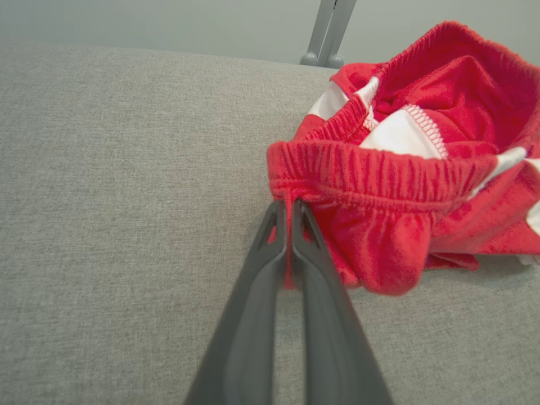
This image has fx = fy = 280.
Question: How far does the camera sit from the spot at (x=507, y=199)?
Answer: about 12.5cm

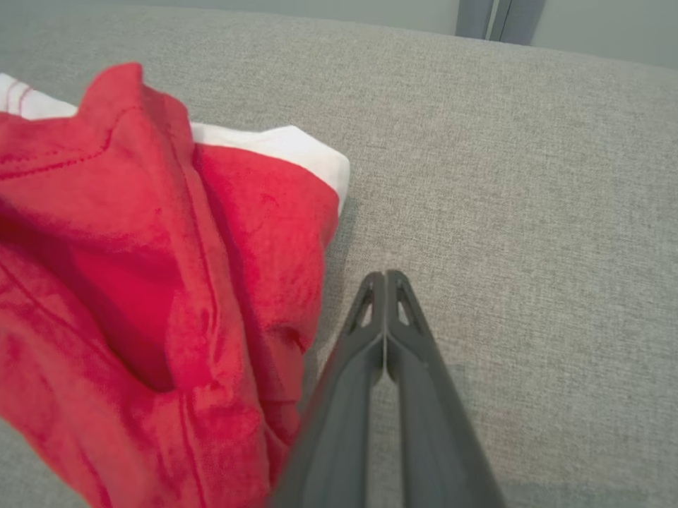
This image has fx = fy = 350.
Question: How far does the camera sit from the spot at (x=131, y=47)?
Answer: about 25.5cm

